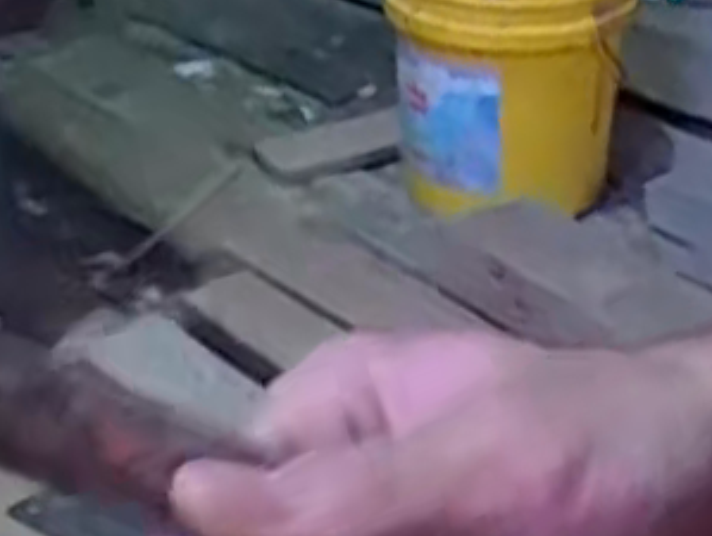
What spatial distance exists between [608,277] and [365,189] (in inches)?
15.15

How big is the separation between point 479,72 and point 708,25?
0.368m

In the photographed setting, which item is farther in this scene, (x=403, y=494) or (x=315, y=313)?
(x=315, y=313)

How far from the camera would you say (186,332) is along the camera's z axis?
1187mm

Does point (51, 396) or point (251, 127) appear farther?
point (251, 127)

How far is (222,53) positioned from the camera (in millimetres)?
2041

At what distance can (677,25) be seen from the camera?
170.5 centimetres

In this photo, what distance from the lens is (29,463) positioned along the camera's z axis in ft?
0.798

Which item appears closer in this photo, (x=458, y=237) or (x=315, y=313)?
(x=315, y=313)

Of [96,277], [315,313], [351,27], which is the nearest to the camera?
[315,313]

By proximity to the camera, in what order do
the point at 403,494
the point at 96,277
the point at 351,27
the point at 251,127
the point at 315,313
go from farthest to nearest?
the point at 351,27 > the point at 251,127 > the point at 96,277 > the point at 315,313 > the point at 403,494

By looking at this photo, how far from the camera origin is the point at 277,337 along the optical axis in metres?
1.243

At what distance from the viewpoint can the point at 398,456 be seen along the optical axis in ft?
0.778

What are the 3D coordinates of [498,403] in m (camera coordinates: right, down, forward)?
(0.024, 0.023, 0.251)

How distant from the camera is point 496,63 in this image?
1480 millimetres

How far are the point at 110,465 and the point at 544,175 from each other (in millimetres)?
1350

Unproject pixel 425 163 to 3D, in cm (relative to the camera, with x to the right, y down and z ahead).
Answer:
(7.2, -10.9, 153.5)

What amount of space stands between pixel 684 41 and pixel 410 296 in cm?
52.6

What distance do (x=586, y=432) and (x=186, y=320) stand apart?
0.992m

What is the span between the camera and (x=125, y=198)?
161.0cm

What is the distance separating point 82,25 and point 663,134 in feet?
2.859

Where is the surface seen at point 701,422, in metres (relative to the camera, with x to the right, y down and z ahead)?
(0.063, 0.028, 0.268)

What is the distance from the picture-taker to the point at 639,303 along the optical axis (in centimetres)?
129.1
